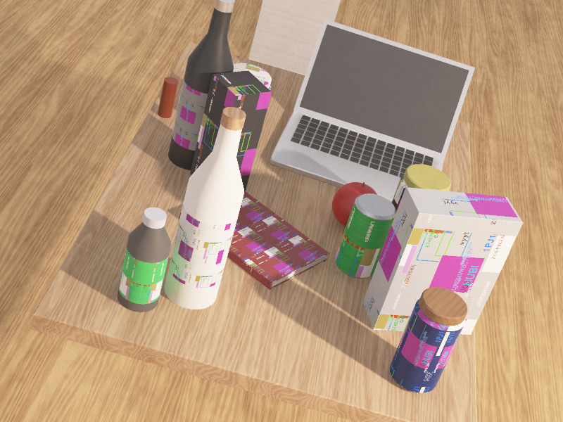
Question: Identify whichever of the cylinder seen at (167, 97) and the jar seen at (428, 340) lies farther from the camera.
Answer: the cylinder

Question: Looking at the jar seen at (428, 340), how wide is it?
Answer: roughly 0.07 m

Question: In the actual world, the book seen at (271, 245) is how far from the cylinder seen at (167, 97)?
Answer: roughly 0.40 m

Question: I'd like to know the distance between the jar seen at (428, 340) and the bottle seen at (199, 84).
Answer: roughly 0.57 m

